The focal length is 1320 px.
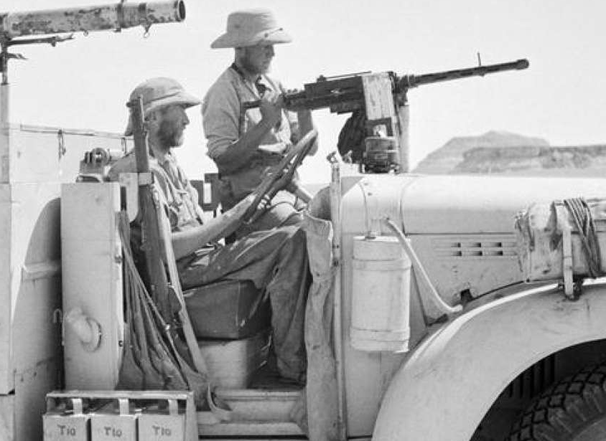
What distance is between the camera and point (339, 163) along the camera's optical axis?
461cm

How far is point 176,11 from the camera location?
4525mm

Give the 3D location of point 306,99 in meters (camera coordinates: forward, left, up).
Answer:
(6.45, -0.02, 0.59)

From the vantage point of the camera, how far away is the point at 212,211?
624 centimetres

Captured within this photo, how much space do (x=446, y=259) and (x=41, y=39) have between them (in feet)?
5.42

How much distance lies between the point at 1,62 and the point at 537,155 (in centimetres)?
344

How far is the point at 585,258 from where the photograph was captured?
4304mm

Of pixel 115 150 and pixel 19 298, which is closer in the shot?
pixel 19 298

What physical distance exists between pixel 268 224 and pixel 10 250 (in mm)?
1040

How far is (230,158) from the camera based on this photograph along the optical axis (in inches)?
243

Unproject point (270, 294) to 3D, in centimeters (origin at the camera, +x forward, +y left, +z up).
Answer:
(471, 12, -26)

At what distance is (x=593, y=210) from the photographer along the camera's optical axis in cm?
433

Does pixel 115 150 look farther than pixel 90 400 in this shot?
Yes

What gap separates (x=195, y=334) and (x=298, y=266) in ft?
1.44

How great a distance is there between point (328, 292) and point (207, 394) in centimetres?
55

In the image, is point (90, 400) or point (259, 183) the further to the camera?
point (259, 183)

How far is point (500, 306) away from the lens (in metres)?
4.38

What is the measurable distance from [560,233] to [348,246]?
72 centimetres

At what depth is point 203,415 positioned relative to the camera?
15.0ft

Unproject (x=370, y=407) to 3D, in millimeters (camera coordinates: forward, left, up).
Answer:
(4546, -224, -631)

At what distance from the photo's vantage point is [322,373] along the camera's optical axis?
4.54 meters
